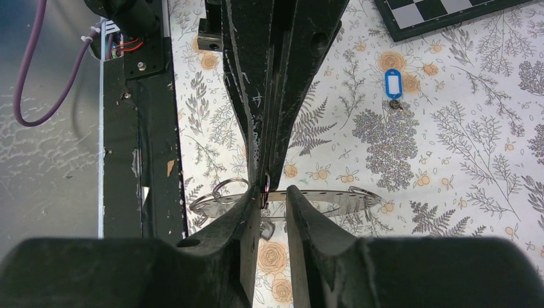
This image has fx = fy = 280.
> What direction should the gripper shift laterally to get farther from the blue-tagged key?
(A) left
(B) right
(A)
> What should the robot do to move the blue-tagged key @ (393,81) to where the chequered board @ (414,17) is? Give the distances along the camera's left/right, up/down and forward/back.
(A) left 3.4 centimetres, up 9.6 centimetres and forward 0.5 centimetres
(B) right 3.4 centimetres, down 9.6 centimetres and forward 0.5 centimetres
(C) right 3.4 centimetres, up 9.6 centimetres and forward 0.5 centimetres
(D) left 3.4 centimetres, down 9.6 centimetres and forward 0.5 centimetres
(C)
